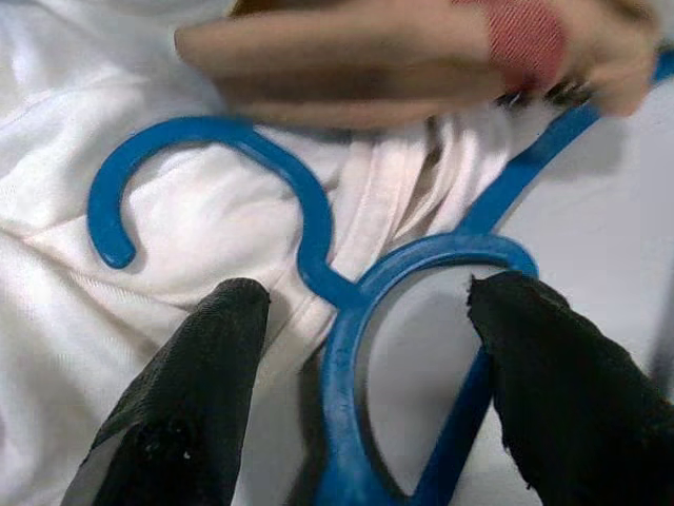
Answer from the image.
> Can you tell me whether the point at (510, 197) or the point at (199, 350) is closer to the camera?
point at (199, 350)
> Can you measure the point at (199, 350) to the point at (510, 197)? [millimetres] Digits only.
96
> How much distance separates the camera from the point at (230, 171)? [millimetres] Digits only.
117
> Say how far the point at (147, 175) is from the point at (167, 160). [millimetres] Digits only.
7
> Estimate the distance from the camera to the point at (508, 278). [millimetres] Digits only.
100
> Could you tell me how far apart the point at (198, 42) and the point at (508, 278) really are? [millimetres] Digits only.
87
